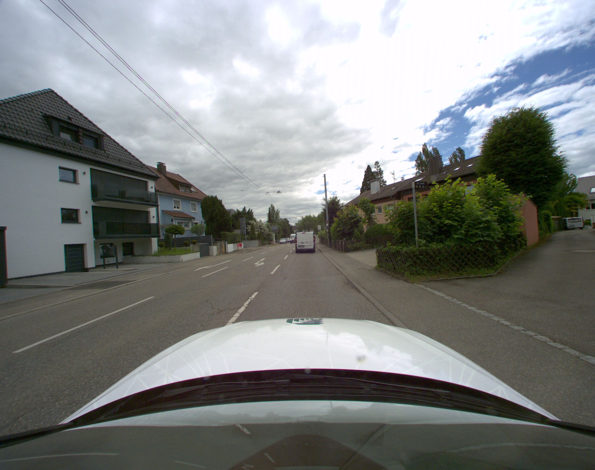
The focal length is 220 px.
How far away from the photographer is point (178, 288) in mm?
7189

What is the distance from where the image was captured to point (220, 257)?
20.3 meters

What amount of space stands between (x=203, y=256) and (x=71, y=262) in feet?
27.7

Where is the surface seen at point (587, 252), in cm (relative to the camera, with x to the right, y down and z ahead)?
(1046, 67, 814)

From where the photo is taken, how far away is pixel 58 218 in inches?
544

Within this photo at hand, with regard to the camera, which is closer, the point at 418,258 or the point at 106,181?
the point at 418,258

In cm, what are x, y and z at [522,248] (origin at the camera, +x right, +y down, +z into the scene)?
(1010, 66, 1020)

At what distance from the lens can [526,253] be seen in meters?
9.28

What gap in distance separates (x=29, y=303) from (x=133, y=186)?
15.0m

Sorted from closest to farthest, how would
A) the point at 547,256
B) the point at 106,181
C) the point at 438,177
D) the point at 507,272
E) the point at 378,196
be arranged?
the point at 507,272 < the point at 547,256 < the point at 106,181 < the point at 438,177 < the point at 378,196

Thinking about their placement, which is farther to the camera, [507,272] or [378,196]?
[378,196]

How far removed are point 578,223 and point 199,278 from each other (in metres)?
52.0

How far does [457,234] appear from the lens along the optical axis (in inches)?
284

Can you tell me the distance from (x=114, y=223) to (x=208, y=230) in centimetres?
1242

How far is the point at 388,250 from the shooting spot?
797cm

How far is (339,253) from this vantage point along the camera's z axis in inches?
672

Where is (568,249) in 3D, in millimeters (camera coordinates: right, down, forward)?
(11096, 635, 9245)

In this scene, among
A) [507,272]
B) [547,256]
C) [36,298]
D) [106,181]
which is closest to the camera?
[507,272]

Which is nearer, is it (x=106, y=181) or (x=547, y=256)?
(x=547, y=256)

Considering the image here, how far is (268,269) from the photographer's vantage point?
34.1ft

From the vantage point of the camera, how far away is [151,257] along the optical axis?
17.6 meters

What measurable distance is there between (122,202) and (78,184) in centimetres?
249

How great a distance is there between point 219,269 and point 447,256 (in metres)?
10.0
